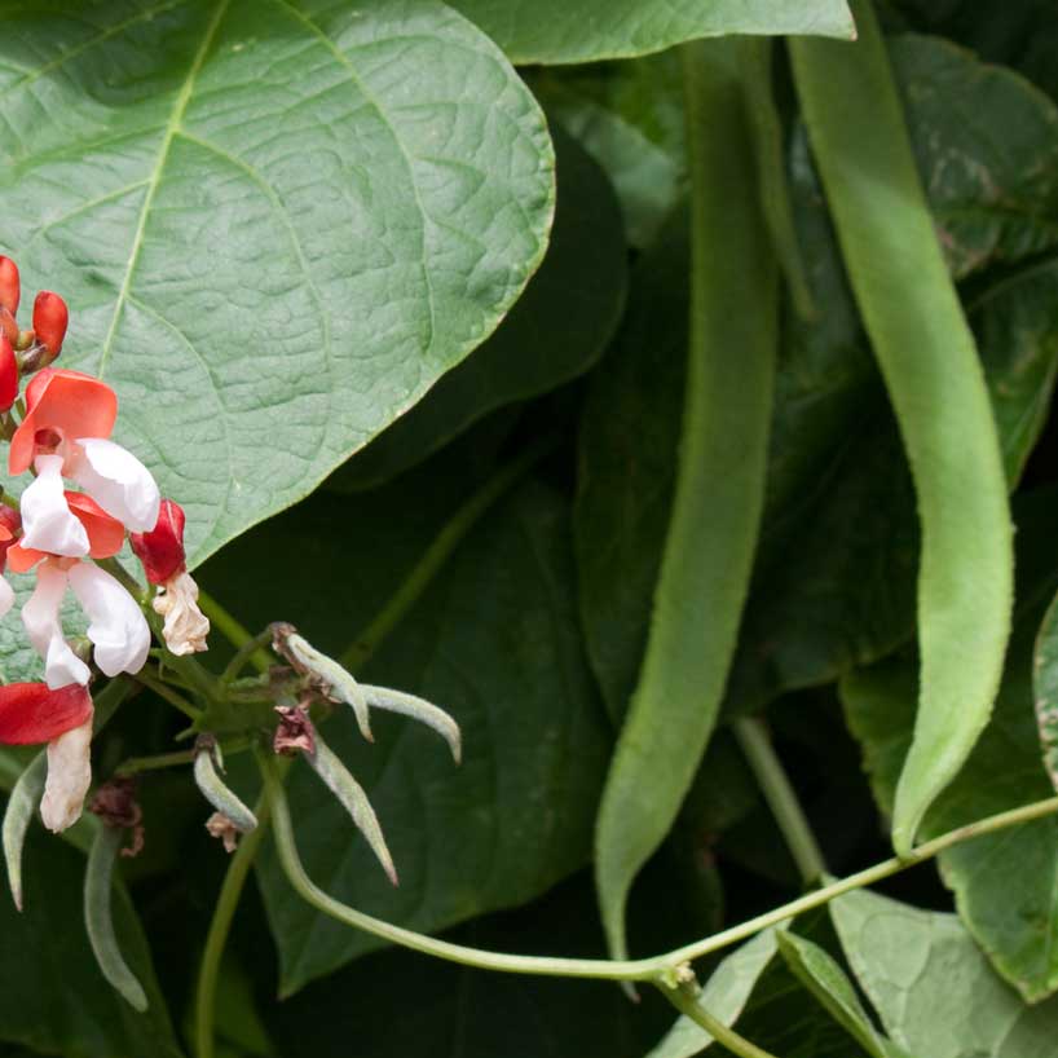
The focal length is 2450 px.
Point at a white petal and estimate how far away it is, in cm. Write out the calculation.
Pixel: (52, 629)
Opposite edges: (39, 563), (64, 686)
Apparent size = sqrt((64 - 39)^2 + (686 - 563)^2) = 126 px
Actual size: about 2.1 cm
Depth = focal length * actual size / apparent size = 2450 * 2.1 / 126 = 40.8 cm
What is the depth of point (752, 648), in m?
0.658
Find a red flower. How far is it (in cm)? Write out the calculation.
Pixel: (62, 413)
Opposite edges: (10, 446), (106, 384)
Apparent size = sqrt((106 - 10)^2 + (446 - 384)^2) = 114 px
Actual size: about 1.9 cm
Depth = focal length * actual size / apparent size = 2450 * 1.9 / 114 = 40.8 cm
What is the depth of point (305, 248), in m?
0.497
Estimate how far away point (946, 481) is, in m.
0.588
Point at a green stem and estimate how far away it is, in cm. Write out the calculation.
Pixel: (430, 942)
Opposite edges: (278, 850), (677, 979)
Apparent size = sqrt((677 - 278)^2 + (979 - 850)^2) = 419 px
Actual size: about 8.3 cm
Depth = focal length * actual size / apparent size = 2450 * 8.3 / 419 = 48.5 cm
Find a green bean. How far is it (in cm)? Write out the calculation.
Pixel: (701, 488)
Opposite edges: (617, 956), (736, 54)
Apparent size = sqrt((736 - 617)^2 + (956 - 54)^2) = 910 px
Actual size: about 22.7 cm
Depth = focal length * actual size / apparent size = 2450 * 22.7 / 910 = 61.1 cm
